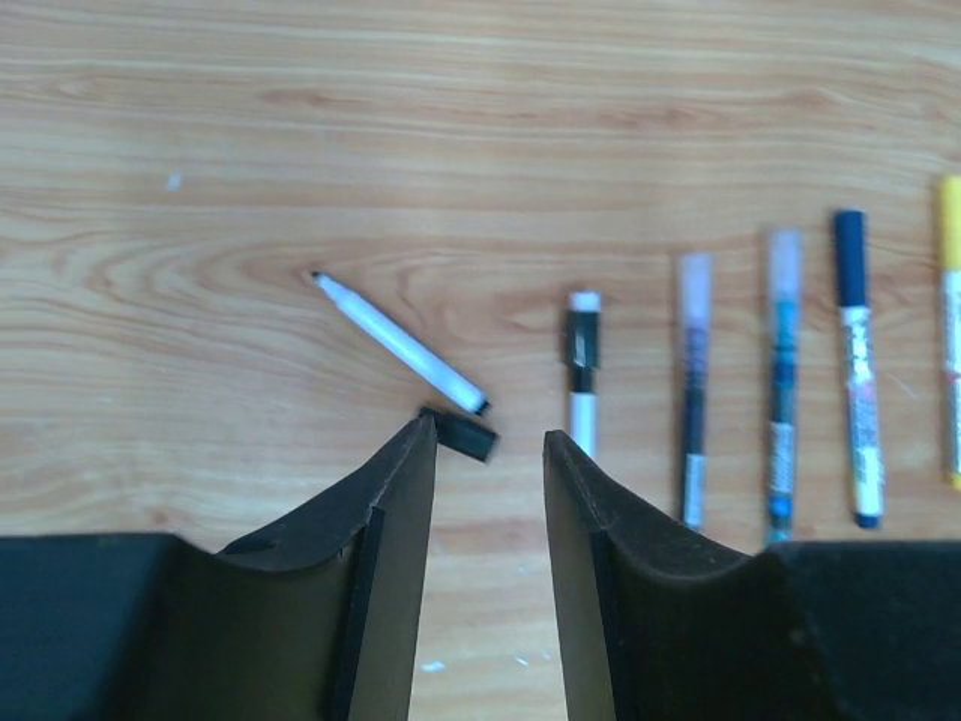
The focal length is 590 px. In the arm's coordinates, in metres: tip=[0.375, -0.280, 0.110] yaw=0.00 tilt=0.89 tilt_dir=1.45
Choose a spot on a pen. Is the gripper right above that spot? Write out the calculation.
Pen: at (849, 221)
Spot straight below the gripper: (457, 415)
Offset right in the picture ≈ 0.166 m
Offset up in the picture ≈ 0.086 m
Picture right, in the arm's axes = (cos(yaw), sin(yaw)) = (cos(0.00), sin(0.00)) = (1.000, 0.000)
Picture up, in the arm's axes = (-sin(yaw), cos(yaw)) = (0.000, 1.000)
Move = offset right × picture right + offset up × picture up = 0.166 × (1.000, 0.000) + 0.086 × (0.000, 1.000) = (0.166, 0.086) m
Target = tip + move = (0.375, -0.280) + (0.166, 0.086) = (0.541, -0.194) m
Length of the move = √(0.166² + 0.086²) = 0.187 m
Lined up (within 0.02 m)? 0.187 ≥ 0.02, so no
